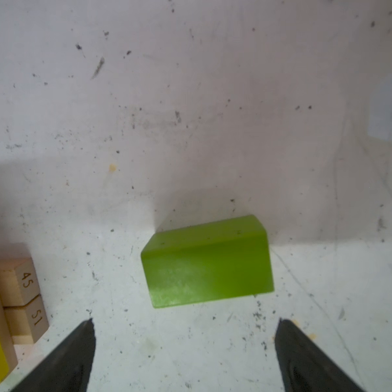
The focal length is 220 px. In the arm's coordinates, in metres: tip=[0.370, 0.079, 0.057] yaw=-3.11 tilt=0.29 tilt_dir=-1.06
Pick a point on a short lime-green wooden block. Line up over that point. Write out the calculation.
Short lime-green wooden block: at (207, 262)
Where the gripper would land: (187, 307)
Offset right in the image ≈ 0.010 m
Offset up in the image ≈ 0.023 m
Image right, in the arm's axes = (cos(yaw), sin(yaw)) = (cos(-3.11), sin(-3.11)) = (-1.000, -0.032)
Image up, in the arm's axes = (-sin(yaw), cos(yaw)) = (0.032, -1.000)
Move = offset right × image right + offset up × image up = 0.010 × (-1.000, -0.032) + 0.023 × (0.032, -1.000) = (-0.009, -0.023) m
New position = tip + move = (0.370, 0.079) + (-0.009, -0.023) = (0.361, 0.056) m
Length of the move = √((-0.009)² + (-0.023)²) = 0.025 m
Lined up to begin with (within 0.02 m)? 0.025 ≥ 0.02, so no
